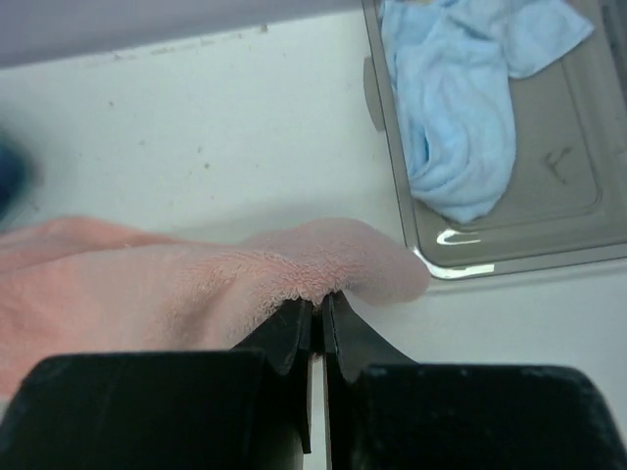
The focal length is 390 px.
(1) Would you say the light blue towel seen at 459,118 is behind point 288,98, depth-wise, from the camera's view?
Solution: no
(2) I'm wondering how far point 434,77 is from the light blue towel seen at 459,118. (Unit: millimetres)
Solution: 58
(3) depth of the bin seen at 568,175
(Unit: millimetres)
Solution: 454
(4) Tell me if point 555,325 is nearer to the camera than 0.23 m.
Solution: no
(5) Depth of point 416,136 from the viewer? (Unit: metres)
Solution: 0.443
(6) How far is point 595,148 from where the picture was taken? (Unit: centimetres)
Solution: 45.5
